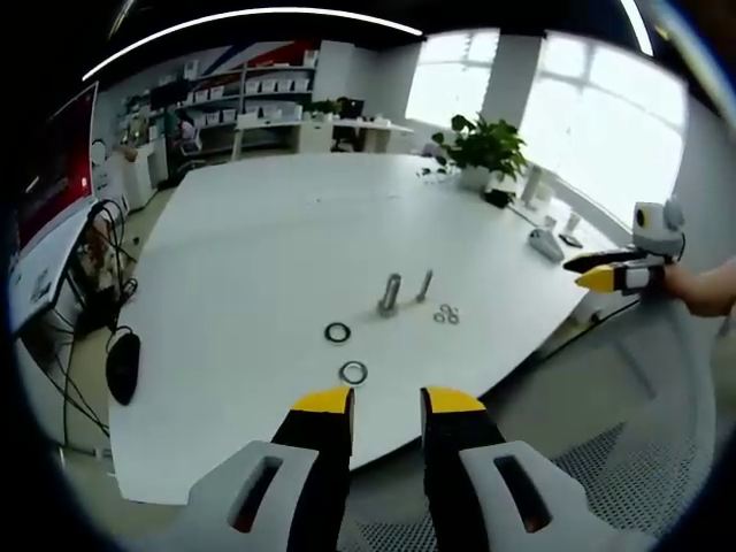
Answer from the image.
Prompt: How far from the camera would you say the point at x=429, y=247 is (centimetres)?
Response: 52.8 centimeters

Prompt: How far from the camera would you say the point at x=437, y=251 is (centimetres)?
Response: 52.4 centimeters

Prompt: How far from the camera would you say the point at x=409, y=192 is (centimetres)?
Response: 78.5 centimeters

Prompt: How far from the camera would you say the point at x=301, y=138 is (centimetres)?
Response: 246.7 centimeters

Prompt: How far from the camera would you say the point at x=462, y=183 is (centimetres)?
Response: 98.4 centimeters

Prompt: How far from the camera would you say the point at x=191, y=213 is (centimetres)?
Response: 49.7 centimeters

